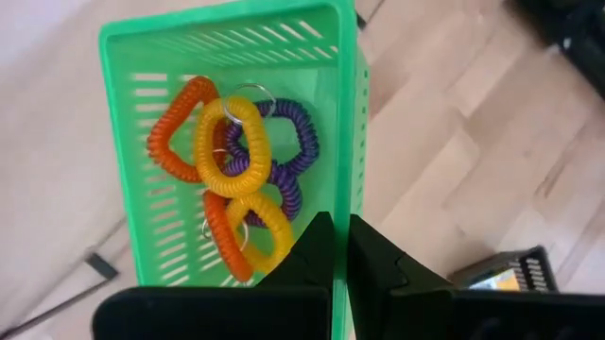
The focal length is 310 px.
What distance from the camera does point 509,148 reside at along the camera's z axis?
44.7 centimetres

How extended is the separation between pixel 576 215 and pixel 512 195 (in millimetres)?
123

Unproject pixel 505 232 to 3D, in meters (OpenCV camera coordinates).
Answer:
(0.283, 0.084, 0.430)

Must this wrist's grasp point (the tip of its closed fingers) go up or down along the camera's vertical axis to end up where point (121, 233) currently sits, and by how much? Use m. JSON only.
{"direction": "down", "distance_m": 0.043}

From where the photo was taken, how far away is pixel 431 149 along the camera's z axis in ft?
1.359

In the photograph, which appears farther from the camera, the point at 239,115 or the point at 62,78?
the point at 62,78

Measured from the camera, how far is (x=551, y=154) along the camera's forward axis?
0.465 metres

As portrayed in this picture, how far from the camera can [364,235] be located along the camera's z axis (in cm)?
8.6

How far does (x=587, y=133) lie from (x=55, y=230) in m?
0.736

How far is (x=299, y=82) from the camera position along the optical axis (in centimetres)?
15.4

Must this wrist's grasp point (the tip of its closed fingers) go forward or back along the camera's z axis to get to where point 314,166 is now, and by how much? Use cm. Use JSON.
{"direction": "forward", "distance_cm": 4.9}

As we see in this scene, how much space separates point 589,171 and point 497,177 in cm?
18.0

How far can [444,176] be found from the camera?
16.34 inches

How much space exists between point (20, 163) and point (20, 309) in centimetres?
13.8

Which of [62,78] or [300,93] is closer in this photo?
[300,93]

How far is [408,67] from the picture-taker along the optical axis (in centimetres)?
41.9

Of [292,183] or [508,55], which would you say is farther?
[508,55]

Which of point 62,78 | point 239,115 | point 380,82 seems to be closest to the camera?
point 239,115

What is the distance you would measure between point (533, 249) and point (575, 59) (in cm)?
31.2

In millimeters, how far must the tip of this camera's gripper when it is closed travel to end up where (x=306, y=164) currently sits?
50

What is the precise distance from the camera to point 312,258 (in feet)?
0.235

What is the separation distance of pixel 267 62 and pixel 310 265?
11.2 cm

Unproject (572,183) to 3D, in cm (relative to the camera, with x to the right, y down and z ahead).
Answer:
(41.4, 1.5, 46.9)

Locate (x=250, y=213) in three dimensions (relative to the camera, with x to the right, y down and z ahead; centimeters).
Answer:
(-2.8, 2.1, 15.9)

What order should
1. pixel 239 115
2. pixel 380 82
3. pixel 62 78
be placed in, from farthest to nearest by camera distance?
pixel 380 82 > pixel 62 78 > pixel 239 115

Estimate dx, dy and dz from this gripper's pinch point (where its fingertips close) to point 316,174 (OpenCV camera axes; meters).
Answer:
(-0.004, -0.019, 0.049)

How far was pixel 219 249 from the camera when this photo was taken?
0.514ft
